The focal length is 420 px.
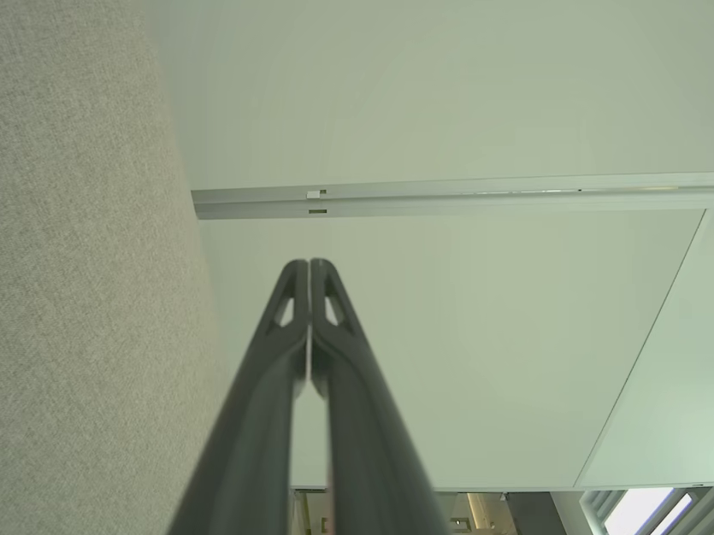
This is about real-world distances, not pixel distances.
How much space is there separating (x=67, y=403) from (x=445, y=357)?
80.4 cm

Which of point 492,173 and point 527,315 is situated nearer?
point 492,173

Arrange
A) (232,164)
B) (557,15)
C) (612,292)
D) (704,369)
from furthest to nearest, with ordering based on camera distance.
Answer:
(704,369), (612,292), (232,164), (557,15)

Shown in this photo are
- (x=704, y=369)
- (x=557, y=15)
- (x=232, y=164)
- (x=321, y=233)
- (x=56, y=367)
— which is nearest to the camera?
(x=56, y=367)

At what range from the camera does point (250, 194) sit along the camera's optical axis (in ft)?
2.27

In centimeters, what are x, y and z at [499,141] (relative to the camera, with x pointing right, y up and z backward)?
(21.1, 18.8, -64.9)

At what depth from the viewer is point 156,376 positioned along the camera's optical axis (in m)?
0.30

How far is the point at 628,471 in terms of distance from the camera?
3.905ft

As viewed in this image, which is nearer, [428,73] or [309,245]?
[428,73]

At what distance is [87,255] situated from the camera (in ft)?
0.70

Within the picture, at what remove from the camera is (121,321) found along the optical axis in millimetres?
248

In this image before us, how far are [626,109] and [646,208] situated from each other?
17.8cm

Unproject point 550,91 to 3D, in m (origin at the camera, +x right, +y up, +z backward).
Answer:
(0.268, 0.245, -0.609)

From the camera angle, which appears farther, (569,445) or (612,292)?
(569,445)

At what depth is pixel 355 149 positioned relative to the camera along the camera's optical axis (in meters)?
0.65

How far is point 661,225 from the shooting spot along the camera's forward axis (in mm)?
751

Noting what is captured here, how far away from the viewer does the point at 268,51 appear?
0.56 m

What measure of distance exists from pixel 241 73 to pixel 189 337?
396 millimetres

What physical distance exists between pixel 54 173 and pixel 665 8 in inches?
28.08

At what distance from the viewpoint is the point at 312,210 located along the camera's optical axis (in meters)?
0.71

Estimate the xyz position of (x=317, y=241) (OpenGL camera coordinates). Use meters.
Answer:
(-0.070, 0.046, -0.749)

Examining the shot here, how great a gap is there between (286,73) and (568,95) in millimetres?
395

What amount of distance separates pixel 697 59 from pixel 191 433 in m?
0.78
